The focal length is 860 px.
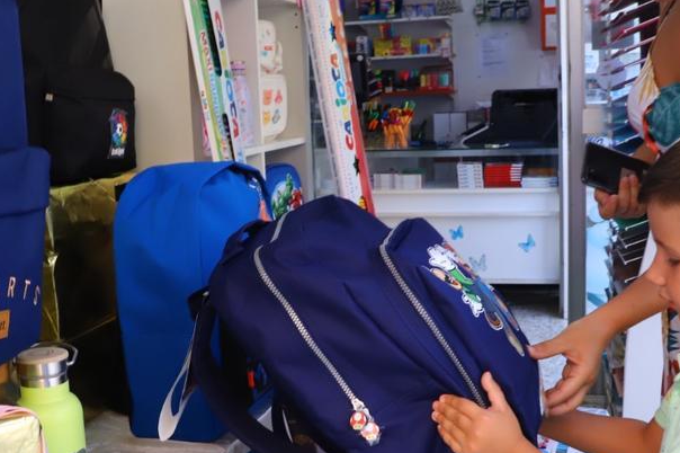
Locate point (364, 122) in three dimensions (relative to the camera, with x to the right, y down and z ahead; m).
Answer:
(0.14, -0.64, 5.33)

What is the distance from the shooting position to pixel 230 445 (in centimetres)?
139

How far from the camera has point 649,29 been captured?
9.38ft

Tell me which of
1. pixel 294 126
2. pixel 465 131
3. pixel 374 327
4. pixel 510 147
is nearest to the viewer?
pixel 374 327

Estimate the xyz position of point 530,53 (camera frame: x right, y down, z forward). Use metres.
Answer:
(1.41, -1.28, 6.60)

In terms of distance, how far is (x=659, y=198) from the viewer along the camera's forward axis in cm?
99

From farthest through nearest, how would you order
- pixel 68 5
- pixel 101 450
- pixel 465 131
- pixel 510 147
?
pixel 465 131
pixel 510 147
pixel 68 5
pixel 101 450

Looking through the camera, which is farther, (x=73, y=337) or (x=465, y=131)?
(x=465, y=131)

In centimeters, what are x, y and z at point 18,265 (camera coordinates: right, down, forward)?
(-36, 4, 94)

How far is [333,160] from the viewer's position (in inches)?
123

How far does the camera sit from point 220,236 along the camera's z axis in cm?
136

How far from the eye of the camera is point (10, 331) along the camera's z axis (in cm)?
93

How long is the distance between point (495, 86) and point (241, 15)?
14.4 ft

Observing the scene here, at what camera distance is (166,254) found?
1351 mm

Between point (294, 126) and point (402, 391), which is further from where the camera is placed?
point (294, 126)

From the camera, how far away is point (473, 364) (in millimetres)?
1029

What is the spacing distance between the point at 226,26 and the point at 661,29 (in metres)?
1.39

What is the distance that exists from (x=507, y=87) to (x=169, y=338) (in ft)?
18.6

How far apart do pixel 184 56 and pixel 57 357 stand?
119 centimetres

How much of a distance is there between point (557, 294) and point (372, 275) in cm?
422

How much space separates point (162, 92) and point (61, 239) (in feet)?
2.13

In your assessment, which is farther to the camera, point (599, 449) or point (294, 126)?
point (294, 126)

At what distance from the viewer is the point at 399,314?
3.33 feet
